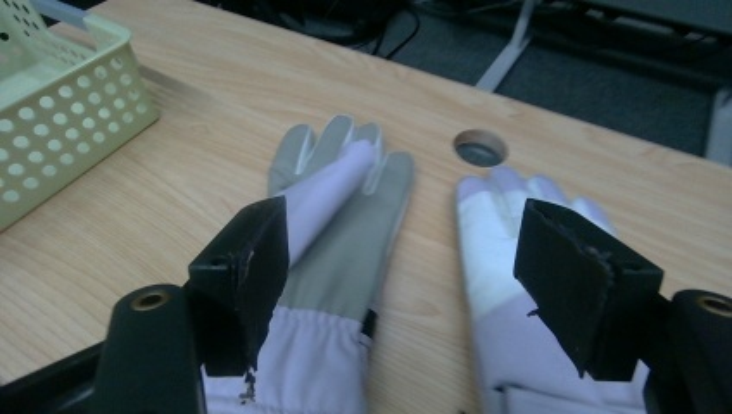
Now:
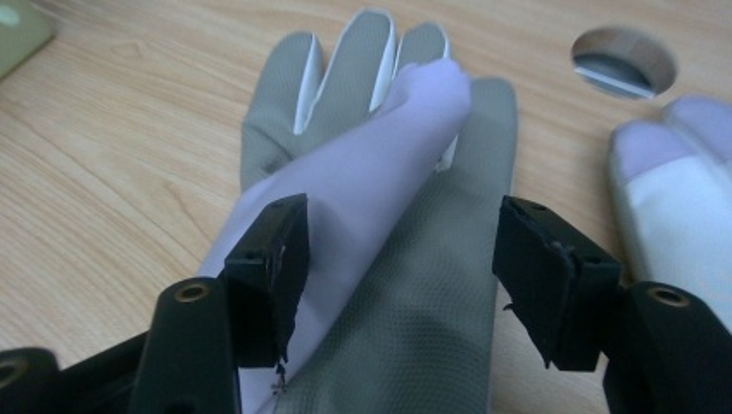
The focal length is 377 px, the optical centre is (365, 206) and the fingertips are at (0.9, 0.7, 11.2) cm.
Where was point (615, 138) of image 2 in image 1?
[458, 184]
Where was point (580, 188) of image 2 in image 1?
[445, 210]
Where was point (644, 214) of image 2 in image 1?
[461, 216]
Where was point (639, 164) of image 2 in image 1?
[464, 195]
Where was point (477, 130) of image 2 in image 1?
[388, 176]
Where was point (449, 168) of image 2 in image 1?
[372, 194]
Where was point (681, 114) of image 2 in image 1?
[492, 173]
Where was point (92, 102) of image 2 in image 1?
[180, 156]
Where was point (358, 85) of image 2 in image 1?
[331, 152]
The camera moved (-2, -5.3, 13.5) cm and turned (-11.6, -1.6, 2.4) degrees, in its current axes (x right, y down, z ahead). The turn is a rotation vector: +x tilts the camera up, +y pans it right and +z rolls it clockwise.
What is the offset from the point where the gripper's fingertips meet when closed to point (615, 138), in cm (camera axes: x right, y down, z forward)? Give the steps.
Same point in image 1: (458, 184)
Lens distortion: small
Corrected for the turn = (458, 184) rotated by (11.6, 1.6, -2.4) degrees = (470, 101)
Shift in x = 470 − 615 = -145 px
Pixels from centre = 470 − 365 = 105 px
Depth = (focal length × move right − pixels from centre × move ahead) ÷ shift = (377 × (-2) − 105 × 13.5) ÷ (-145) = (-754 − 1417.5) ÷ (-145) = -2171.5 ÷ (-145) = 15.0 cm
Right of the camera ≈ 10.1 cm
Down from the camera ≈ -2.7 cm
From the fingertips = (right, down, depth) − fingertips = (10.1, -2.7, 15.0) − (0.9, 0.7, 11.2) = (9.2, -3.4, 3.8) cm
If I closed now, would that point be between the fingertips? no
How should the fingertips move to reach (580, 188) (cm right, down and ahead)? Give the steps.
Same point in image 1: (445, 210)
Lens distortion: small
Corrected for the turn = (445, 210) rotated by (11.6, 1.6, -2.4) degrees = (456, 129)
Shift in x = 456 − 580 = -124 px
Pixels from centre = 456 − 365 = 91 px
Depth = (focal length × move right − pixels from centre × move ahead) ÷ shift = (377 × (-2) − 91 × 13.5) ÷ (-124) = (-754 − 1228.5) ÷ (-124) = -1982.5 ÷ (-124) = 16.0 cm
Right of the camera = (x − centre x) × depth ÷ focal length = (580 − 365) × 16.0 ÷ 377 = 9.1 cm
Down from the camera = (y − centre y) × depth ÷ focal length = (188 − 206) × 16.0 ÷ 377 = -0.8 cm
From the fingertips = (right, down, depth) − fingertips = (9.1, -0.8, 16.0) − (0.9, 0.7, 11.2) = (8.2, -1.5, 4.8) cm
If I closed now, would that point be between the fingertips? no
